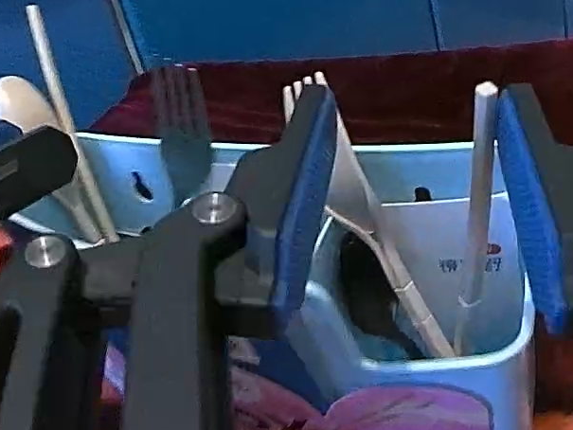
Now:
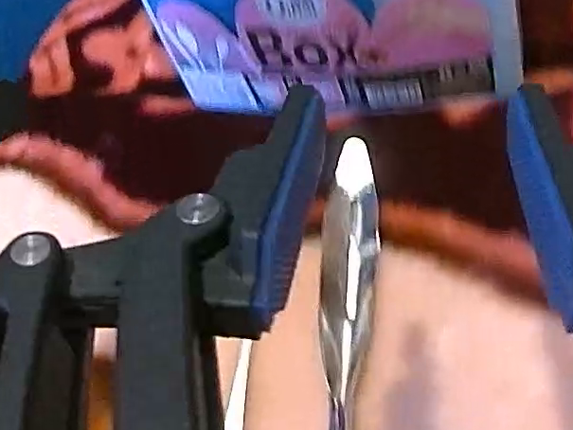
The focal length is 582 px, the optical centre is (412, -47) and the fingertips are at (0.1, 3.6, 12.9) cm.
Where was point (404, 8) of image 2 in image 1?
[371, 404]
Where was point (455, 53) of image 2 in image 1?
out of view
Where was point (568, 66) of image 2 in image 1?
out of view
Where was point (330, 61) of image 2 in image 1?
[271, 428]
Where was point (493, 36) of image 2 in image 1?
[494, 427]
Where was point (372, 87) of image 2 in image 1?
out of view
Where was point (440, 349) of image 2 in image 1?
out of view
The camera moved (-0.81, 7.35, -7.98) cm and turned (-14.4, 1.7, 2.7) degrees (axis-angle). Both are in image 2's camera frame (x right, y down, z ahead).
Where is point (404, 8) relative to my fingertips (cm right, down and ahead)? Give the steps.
Match in image 1: (371, 404)
Lens distortion: too large to triangulate
Depth ≈ 24.2 cm
Right of the camera = (x - centre x) × depth / focal length = (404 - 412) × 24.2 / 582 = -0.3 cm
Down from the camera = (y - centre y) × depth / focal length = (8 - (-47)) × 24.2 / 582 = 2.3 cm
Offset = (right, down, depth) - fingertips = (-0.3, 2.3, 24.2) - (0.1, 3.6, 12.9) = (-0.4, -1.3, 11.3) cm
Is that point where the fingertips would close? no
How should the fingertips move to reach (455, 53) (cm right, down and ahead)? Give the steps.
Match in image 1: out of view, so can't triangulate
Depth ≈ 25.4 cm
Right of the camera = (x - centre x) × depth / focal length = (455 - 412) × 25.4 / 582 = 1.9 cm
Down from the camera = (y - centre y) × depth / focal length = (53 - (-47)) × 25.4 / 582 = 4.4 cm
Offset = (right, down, depth) - fingertips = (1.9, 4.4, 25.4) - (0.1, 3.6, 12.9) = (1.8, 0.8, 12.5) cm
Is that point where the fingertips would close? no
